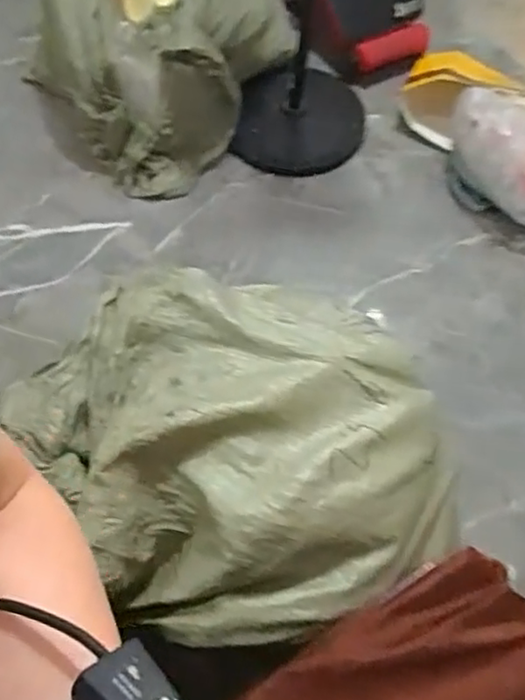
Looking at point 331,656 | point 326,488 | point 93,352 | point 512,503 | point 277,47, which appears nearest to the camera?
point 331,656

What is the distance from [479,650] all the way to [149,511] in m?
0.463

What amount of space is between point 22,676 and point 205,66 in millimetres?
1498

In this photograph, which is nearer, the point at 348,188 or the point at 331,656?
the point at 331,656

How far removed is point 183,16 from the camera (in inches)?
60.01

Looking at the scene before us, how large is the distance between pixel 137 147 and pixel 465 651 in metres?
1.396

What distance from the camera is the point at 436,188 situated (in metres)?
1.699

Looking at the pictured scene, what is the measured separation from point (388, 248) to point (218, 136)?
54.4cm

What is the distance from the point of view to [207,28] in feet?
4.940

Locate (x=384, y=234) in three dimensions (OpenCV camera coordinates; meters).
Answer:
(0.302, -0.297, 1.650)

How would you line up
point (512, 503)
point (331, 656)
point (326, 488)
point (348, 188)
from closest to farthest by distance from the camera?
point (331, 656)
point (326, 488)
point (512, 503)
point (348, 188)

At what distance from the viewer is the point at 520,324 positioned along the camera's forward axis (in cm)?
152.8

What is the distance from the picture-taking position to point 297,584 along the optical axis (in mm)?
842

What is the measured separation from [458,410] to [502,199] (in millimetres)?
542

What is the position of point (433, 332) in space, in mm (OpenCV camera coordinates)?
(396, -44, 1562)

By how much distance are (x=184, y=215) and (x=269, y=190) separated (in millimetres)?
238

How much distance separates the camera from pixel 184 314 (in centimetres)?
92.7

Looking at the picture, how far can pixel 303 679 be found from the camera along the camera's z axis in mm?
493

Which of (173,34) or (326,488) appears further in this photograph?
(173,34)

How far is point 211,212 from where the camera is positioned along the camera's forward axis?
168.8cm

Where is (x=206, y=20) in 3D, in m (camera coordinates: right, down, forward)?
(-0.139, -0.802, 1.510)

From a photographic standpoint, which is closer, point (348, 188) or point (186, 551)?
point (186, 551)

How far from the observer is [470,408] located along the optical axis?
1490 millimetres
